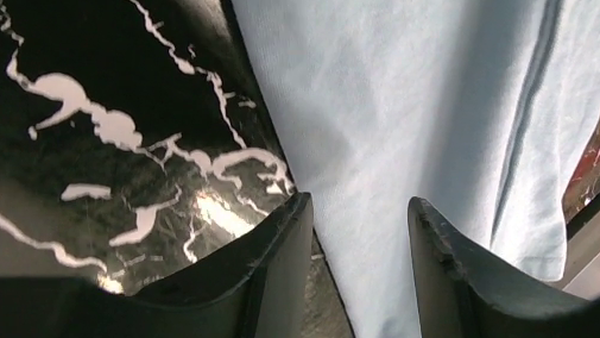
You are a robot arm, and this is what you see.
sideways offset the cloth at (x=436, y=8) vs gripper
right by 2.6 cm
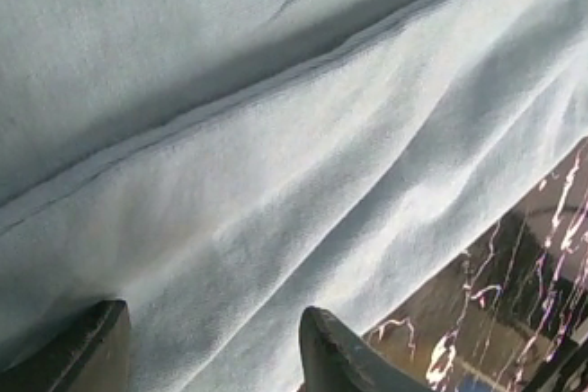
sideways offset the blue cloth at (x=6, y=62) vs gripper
left by 3.1 cm
